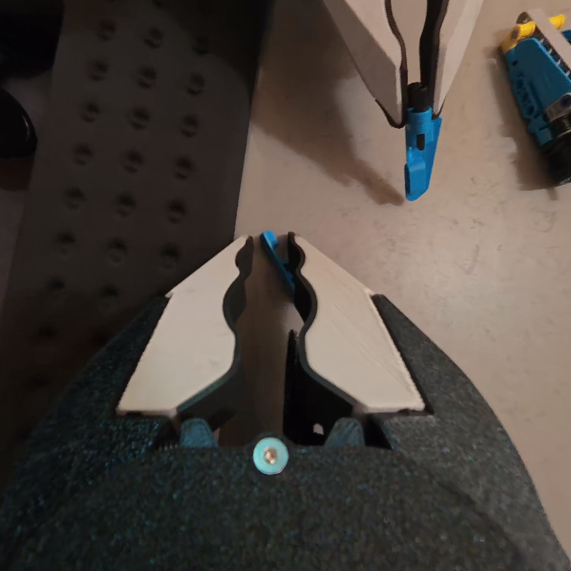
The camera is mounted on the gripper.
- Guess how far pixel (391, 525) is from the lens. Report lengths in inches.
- 1.8 in from the camera.
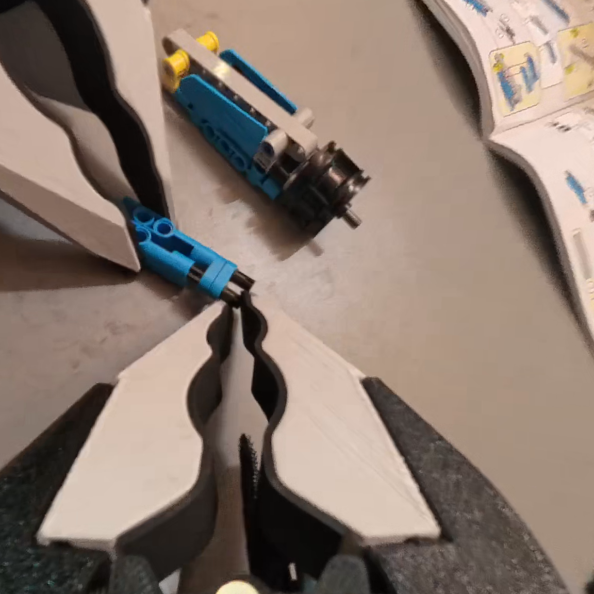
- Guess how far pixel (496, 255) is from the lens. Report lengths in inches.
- 8.9 in from the camera.
